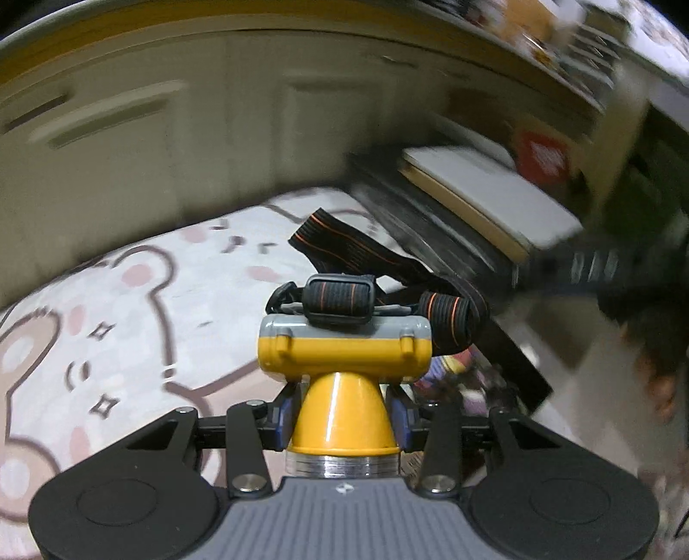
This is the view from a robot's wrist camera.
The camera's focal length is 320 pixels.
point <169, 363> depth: 29.2 cm.
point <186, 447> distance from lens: 7.2 cm.
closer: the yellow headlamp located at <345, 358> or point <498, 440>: Point <498, 440>.
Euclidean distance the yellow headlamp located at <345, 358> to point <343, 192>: 49.5 cm.
